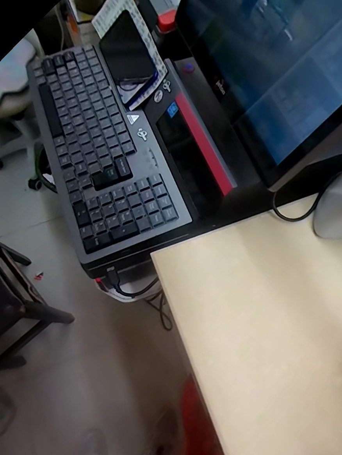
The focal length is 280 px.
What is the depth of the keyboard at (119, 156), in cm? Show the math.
Edge pixels: (57, 53), (136, 244)
Physical size across the view ~ 31.7 cm
Apparent size = sqrt((136 - 57)**2 + (244 - 53)**2) = 207 px
Distance from the camera = focal length * physical size / apparent size = 280 * 31.7 / 207 = 42.9 cm
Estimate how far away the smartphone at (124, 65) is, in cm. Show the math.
Edge pixels: (124, 10), (128, 108)
Physical size across the view ~ 16.1 cm
Apparent size = sqrt((128 - 124)**2 + (108 - 10)**2) = 98 px
Distance from the camera = focal length * physical size / apparent size = 280 * 16.1 / 98 = 46.0 cm
